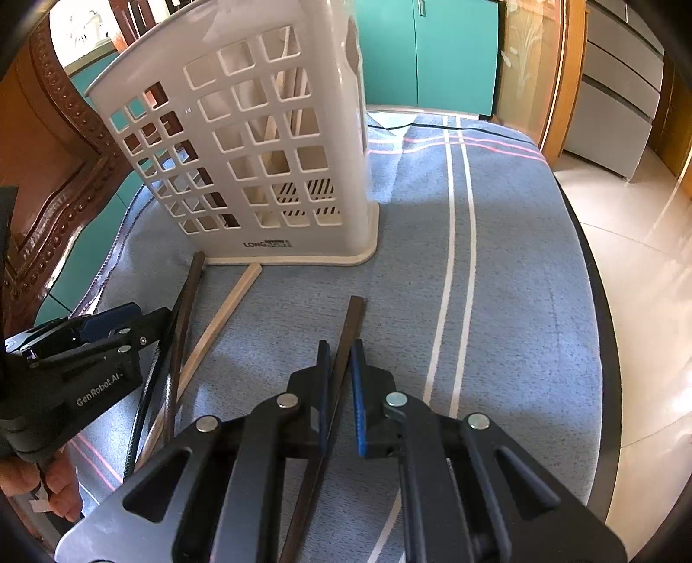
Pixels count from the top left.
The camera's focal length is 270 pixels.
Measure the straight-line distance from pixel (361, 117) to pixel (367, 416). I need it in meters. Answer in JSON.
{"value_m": 0.129}

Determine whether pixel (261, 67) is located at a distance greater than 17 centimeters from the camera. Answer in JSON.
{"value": false}

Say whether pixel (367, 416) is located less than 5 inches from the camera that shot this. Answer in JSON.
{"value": true}

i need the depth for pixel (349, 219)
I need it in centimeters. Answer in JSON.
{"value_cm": 13.3}

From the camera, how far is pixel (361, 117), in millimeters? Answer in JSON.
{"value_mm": 114}

